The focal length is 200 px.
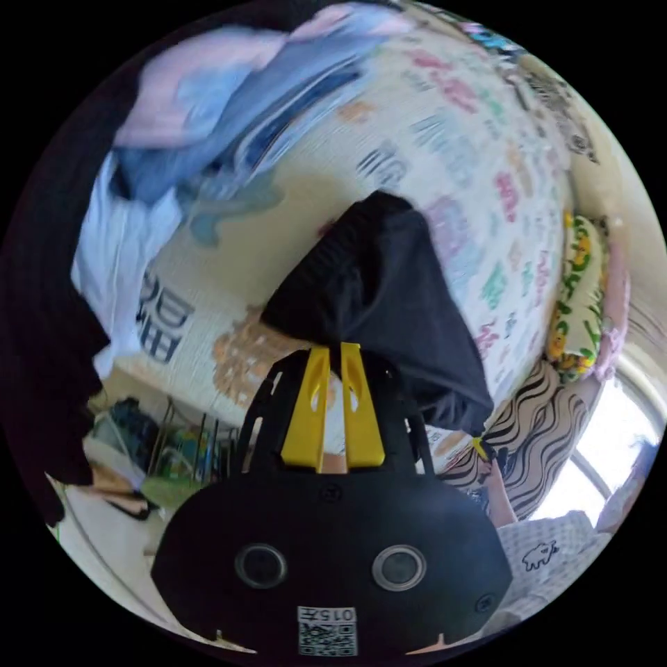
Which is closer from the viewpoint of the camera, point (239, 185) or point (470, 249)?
point (239, 185)

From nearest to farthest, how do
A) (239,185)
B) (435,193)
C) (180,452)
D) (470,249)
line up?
1. (239,185)
2. (435,193)
3. (470,249)
4. (180,452)

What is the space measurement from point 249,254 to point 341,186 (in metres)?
0.140

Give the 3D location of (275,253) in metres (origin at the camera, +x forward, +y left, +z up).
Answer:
(0.208, 0.072, 0.101)

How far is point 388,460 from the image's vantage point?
6.0 centimetres

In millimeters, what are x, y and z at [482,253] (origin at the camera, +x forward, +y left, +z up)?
(307, -296, 177)

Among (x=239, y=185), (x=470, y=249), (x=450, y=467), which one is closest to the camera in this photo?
(x=239, y=185)

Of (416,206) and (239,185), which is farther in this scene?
(416,206)

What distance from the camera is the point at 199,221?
16.4cm

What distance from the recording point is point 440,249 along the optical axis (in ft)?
0.886

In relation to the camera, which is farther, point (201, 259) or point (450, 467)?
point (450, 467)

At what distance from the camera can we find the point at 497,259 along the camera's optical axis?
331 millimetres

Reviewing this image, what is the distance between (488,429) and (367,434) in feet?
4.492

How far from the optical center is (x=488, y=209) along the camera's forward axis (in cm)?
27.4

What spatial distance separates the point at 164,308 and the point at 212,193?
0.148 metres

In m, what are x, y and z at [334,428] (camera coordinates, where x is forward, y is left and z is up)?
(0.357, 0.005, -0.170)

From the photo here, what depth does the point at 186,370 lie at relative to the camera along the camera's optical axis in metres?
0.216

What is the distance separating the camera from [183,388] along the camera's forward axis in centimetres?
22.5

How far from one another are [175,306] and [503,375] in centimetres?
96.3

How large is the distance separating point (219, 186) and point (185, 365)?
0.226 meters

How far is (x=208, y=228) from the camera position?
0.560ft

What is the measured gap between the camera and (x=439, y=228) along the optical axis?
0.837ft

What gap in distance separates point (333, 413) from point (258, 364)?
16.5cm
